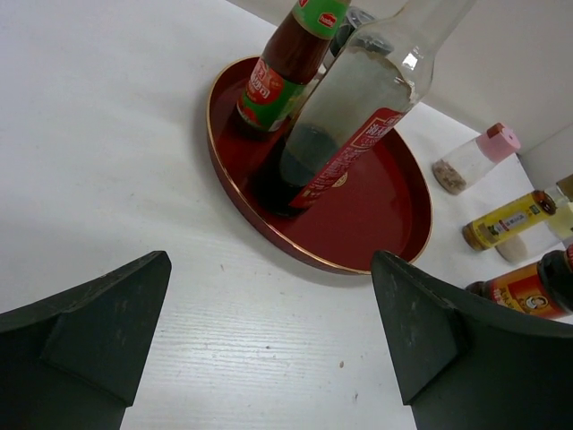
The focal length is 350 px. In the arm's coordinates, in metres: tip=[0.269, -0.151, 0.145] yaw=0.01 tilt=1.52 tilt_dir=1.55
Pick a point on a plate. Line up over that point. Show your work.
Plate: at (377, 210)
Going straight down, the gripper lands at: (178, 341)
Error right in the picture ~ 0.207 m
Error up in the picture ~ 0.182 m
Picture right, in the arm's axes = (cos(yaw), sin(yaw)) = (cos(0.01), sin(0.01)) = (1.000, 0.010)
Picture up, in the arm's axes = (-sin(yaw), cos(yaw)) = (-0.010, 1.000)
Move = error right * picture right + error up * picture up = 0.207 * (1.000, 0.010) + 0.182 * (-0.010, 1.000) = (0.205, 0.184) m
Target = tip + move = (0.269, -0.151) + (0.205, 0.184) = (0.474, 0.033) m
Length of the move = sqrt(0.205**2 + 0.184**2) = 0.275 m
Lined up already (within 0.02 m)? 0.275 >= 0.02, so no
